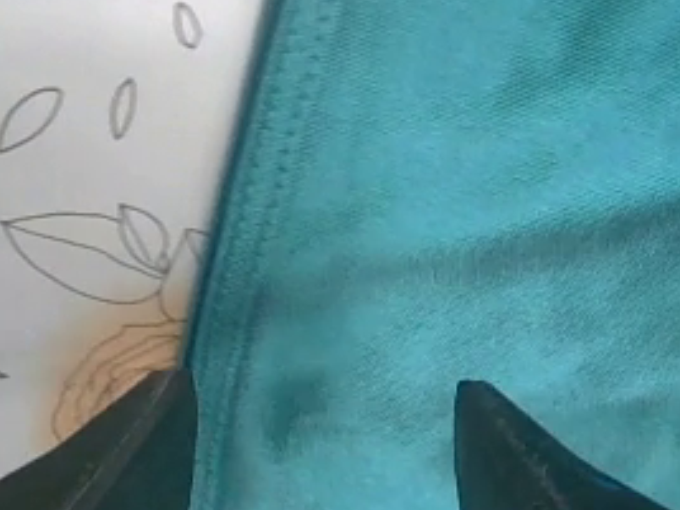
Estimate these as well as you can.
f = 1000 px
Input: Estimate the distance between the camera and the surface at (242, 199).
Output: 6.1 inches
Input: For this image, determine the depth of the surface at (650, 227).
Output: 7.0 inches
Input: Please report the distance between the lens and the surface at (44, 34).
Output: 5.4 inches
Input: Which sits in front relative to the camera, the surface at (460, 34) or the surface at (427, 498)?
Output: The surface at (460, 34)
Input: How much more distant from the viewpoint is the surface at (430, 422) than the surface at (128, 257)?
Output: 1.1 inches
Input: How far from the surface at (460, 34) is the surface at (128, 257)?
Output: 2.4 inches
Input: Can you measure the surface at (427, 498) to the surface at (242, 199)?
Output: 2.9 inches
